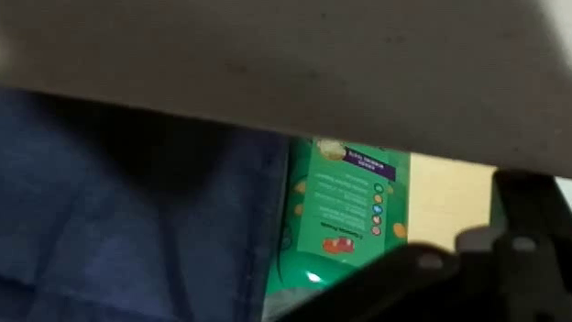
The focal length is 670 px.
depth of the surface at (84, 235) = 248 mm
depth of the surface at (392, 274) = 115 mm
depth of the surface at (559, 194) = 146 mm
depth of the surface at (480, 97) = 156 mm
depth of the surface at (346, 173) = 371 mm
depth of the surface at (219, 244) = 274 mm
